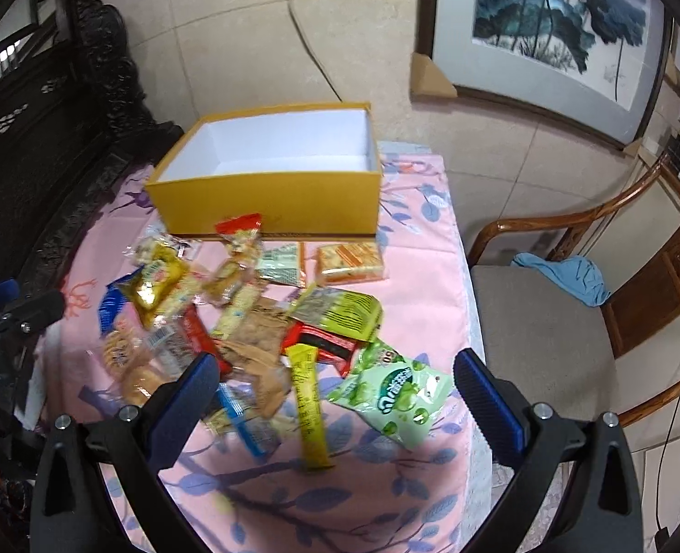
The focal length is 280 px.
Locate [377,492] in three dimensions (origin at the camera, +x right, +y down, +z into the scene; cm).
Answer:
(3.7, 21.1, 21.5)

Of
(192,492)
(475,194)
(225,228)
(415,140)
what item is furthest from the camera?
(475,194)

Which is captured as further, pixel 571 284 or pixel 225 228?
pixel 571 284

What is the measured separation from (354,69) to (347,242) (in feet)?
1.15

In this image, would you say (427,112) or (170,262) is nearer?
(170,262)

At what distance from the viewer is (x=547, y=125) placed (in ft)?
1.49

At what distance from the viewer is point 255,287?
13.11 inches

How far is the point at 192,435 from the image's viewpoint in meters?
0.24

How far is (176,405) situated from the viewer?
73mm

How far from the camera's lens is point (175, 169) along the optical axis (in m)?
0.38

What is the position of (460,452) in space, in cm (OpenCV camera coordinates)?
(12.5, 18.2, 23.1)

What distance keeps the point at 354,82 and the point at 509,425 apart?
0.58 meters

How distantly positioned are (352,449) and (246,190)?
31.1 cm

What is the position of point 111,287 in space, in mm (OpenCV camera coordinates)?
(-341, 19, 320)

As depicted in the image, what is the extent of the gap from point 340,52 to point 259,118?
0.20m

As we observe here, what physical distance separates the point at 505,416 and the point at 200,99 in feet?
2.28

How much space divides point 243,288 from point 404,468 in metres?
0.27

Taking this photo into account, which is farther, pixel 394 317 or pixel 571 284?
pixel 571 284

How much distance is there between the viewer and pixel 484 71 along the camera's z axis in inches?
14.73

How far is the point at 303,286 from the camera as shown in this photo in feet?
1.16

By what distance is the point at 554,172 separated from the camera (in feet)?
1.82

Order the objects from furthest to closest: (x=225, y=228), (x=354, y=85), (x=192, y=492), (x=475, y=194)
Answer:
(x=475, y=194) → (x=354, y=85) → (x=225, y=228) → (x=192, y=492)

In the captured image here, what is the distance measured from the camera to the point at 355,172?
294mm
